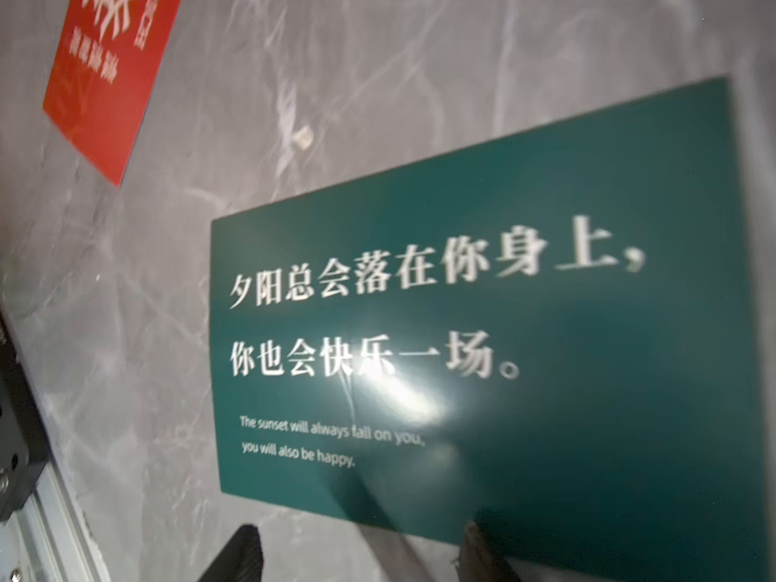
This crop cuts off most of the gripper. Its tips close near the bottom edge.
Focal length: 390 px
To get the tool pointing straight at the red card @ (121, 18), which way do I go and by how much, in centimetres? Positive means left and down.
[10.7, -12.4]
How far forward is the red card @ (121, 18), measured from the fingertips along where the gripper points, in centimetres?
14.7
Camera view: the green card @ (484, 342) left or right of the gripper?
right
